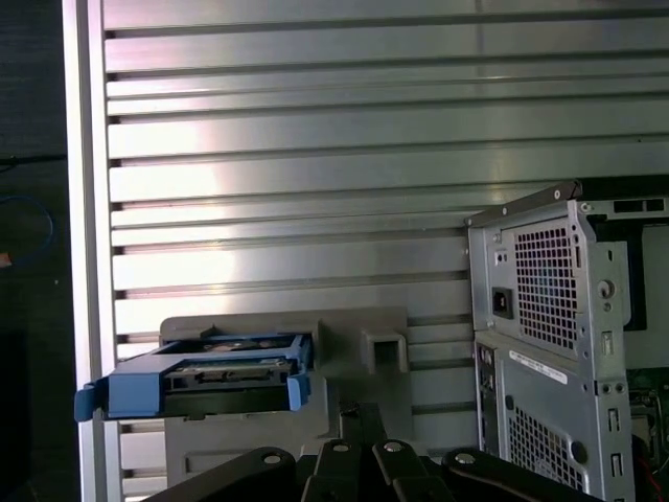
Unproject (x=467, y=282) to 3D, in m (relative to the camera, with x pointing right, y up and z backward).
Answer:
(0.121, -0.024, -0.375)

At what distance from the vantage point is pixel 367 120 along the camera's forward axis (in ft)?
1.242

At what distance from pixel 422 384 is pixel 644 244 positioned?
214mm

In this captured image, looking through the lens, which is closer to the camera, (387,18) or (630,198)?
(630,198)

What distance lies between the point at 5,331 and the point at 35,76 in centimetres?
74.3

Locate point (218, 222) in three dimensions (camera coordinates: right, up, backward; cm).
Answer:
(-10.4, 3.1, -37.3)

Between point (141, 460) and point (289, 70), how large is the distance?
37.5 cm

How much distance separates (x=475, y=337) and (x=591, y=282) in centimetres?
17.0

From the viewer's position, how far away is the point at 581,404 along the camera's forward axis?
0.213 metres

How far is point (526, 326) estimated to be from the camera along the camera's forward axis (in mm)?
299

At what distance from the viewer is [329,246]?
0.374 metres

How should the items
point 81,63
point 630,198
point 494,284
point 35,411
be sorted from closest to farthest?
point 630,198, point 494,284, point 81,63, point 35,411

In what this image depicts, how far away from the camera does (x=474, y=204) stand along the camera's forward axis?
0.379 meters

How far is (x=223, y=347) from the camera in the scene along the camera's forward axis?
304 millimetres

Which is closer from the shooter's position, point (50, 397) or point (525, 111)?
point (525, 111)

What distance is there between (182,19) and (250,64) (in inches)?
2.96

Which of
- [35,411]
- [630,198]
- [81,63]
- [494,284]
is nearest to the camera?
[630,198]

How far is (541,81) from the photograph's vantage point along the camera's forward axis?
1.261 ft

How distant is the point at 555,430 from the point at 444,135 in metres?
0.257

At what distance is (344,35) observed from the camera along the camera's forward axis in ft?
1.244

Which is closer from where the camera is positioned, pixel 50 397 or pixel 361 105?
pixel 361 105

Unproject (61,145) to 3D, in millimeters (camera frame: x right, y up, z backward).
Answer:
(-797, 321, -1191)

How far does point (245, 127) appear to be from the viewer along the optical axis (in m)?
0.375
